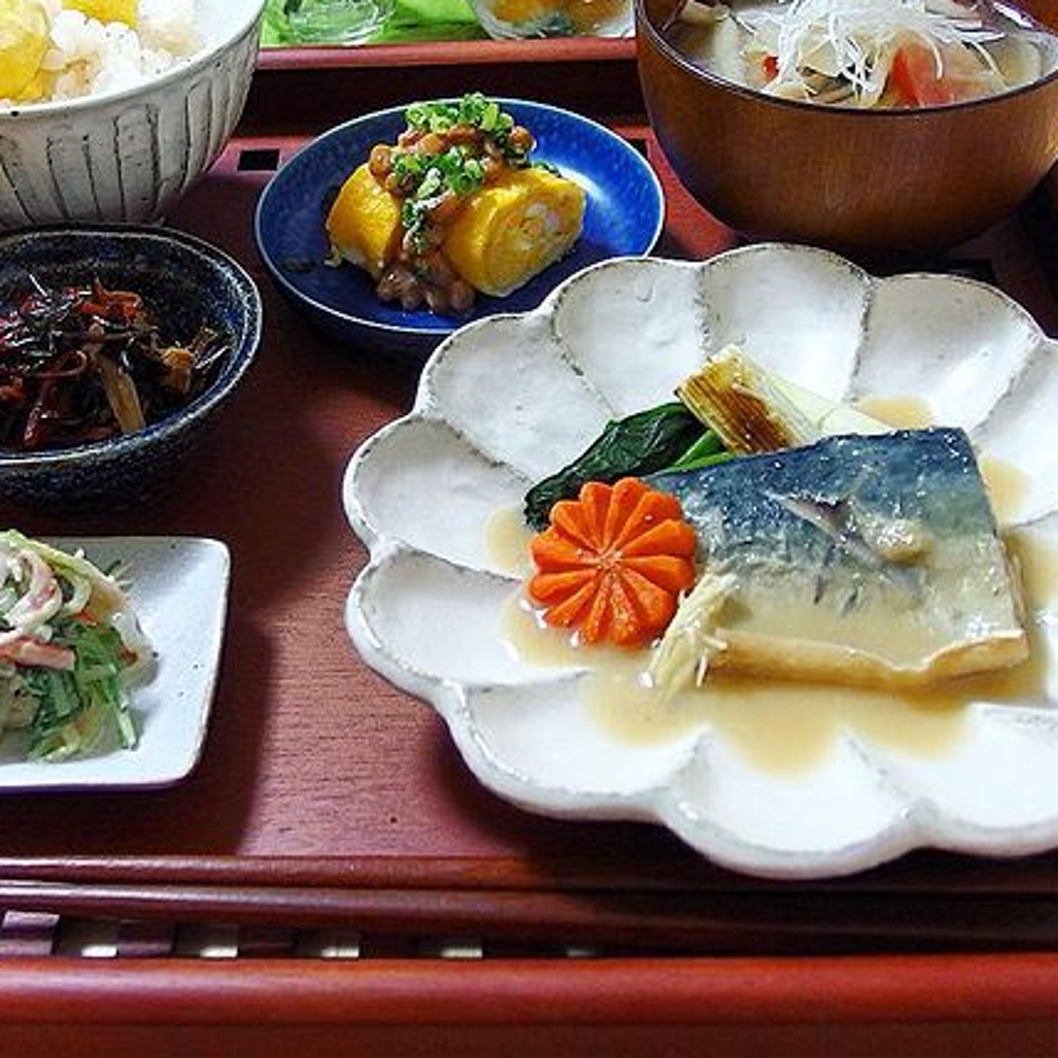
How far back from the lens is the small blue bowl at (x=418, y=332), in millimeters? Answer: 609 millimeters
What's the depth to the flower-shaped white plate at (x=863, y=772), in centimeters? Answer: 49.6 centimeters
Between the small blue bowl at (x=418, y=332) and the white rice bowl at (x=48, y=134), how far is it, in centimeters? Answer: 10.6 centimeters
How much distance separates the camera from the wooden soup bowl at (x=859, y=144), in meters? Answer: 0.591 meters
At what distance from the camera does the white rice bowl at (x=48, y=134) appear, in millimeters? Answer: 606 millimeters
